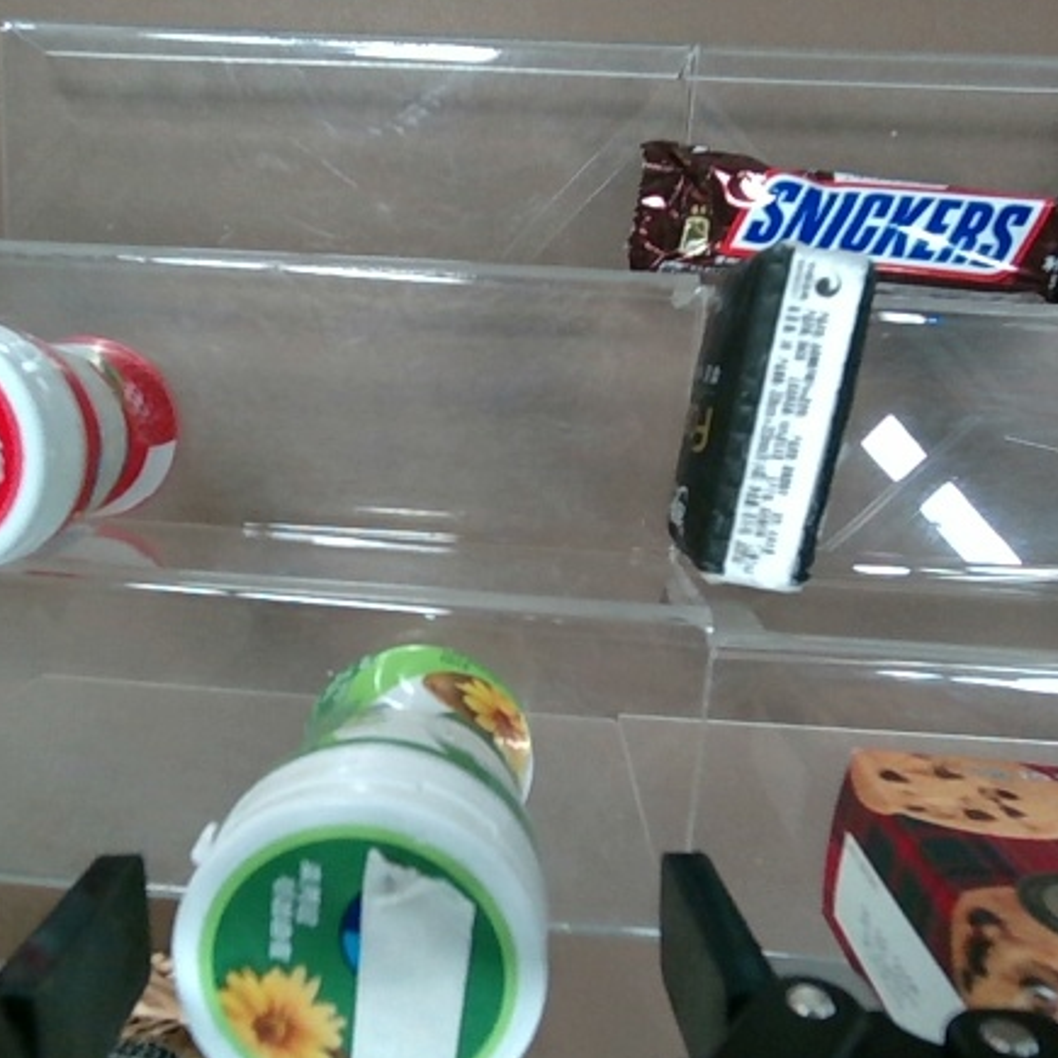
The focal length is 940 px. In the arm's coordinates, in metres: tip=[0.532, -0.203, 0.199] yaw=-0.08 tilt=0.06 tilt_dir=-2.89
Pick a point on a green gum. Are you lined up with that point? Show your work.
Green gum: pixel (370, 937)
Spot straight below the gripper: (407, 870)
Offset right in the image ≈ -0.002 m
Offset up in the image ≈ 0.003 m
Image right, in the arm's axes = (cos(yaw), sin(yaw)) = (cos(-0.08), sin(-0.08)) = (0.997, -0.080)
Image up, in the arm's axes = (-sin(yaw), cos(yaw)) = (0.080, 0.997)
Move = offset right · image right + offset up · image up = -0.002 · (0.997, -0.080) + 0.003 · (0.080, 0.997) = (-0.002, 0.003) m
Goal = tip + move = (0.532, -0.203) + (-0.002, 0.003) = (0.530, -0.200) m
Distance to move = √((-0.002)² + 0.003²) = 0.004 m
Lined up (within 0.02 m)? 0.004 < 0.02, so yes
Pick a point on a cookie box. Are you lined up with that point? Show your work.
Cookie box: pixel (1039, 901)
Spot straight below the gripper: (407, 870)
Offset right in the image ≈ 0.101 m
Offset up in the image ≈ -0.003 m
Image right, in the arm's axes = (cos(yaw), sin(yaw)) = (cos(-0.08), sin(-0.08)) = (0.997, -0.080)
Image up, in the arm's axes = (-sin(yaw), cos(yaw)) = (0.080, 0.997)
Move = offset right · image right + offset up · image up = 0.101 · (0.997, -0.080) + (-0.003) · (0.080, 0.997) = (0.100, -0.011) m
Goal = tip + move = (0.532, -0.203) + (0.100, -0.011) = (0.632, -0.214) m
Distance to move = √(0.100² + (-0.011)²) = 0.101 m
Lined up (within 0.02 m)? 0.101 ≥ 0.02, so no
